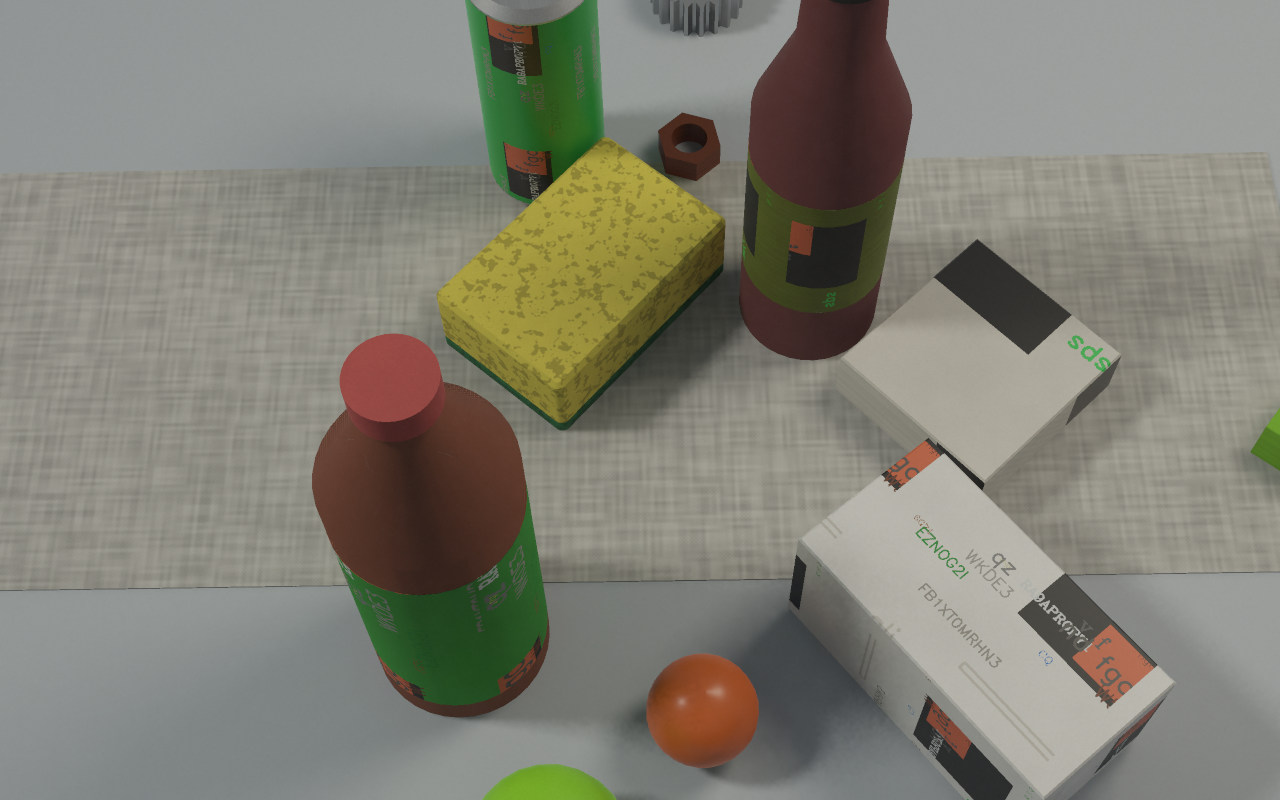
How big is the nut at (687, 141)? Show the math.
True span ≈ 3.2 cm
Opposite edges: (680, 114), (698, 179)
Span in the image = √((698 − 680)² + (179 − 114)²) = 67 px
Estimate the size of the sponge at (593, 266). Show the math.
True span ≈ 11.4 cm
Opposite edges: (488, 375), (675, 184)
Span in the image = √((675 − 488)² + (375 − 184)²) = 267 px
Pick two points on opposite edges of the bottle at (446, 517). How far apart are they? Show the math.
True span ≈ 6.7 cm
Opposite edges: (339, 561), (526, 486)
Span in the image = √((526 − 339)² + (561 − 486)²) = 201 px
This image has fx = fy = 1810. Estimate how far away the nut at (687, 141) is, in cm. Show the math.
Distance from the camera = focal length × true span / span in the image = 1810 × 3.2 / 67 = 86.4 cm
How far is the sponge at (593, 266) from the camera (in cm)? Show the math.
Distance from the camera = focal length × true span / span in the image = 1810 × 11.4 / 267 = 77.3 cm
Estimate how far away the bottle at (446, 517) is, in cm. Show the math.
Distance from the camera = focal length × true span / span in the image = 1810 × 6.7 / 201 = 60.3 cm
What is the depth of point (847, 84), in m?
0.635
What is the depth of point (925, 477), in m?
0.679
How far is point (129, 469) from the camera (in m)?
0.763
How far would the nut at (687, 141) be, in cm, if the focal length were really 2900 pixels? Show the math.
Distance from the camera = focal length × true span / span in the image = 2900 × 3.2 / 67 = 138.5 cm
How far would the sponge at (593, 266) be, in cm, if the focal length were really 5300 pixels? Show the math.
Distance from the camera = focal length × true span / span in the image = 5300 × 11.4 / 267 = 226.3 cm
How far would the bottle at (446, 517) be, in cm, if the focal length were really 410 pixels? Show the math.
Distance from the camera = focal length × true span / span in the image = 410 × 6.7 / 201 = 13.7 cm
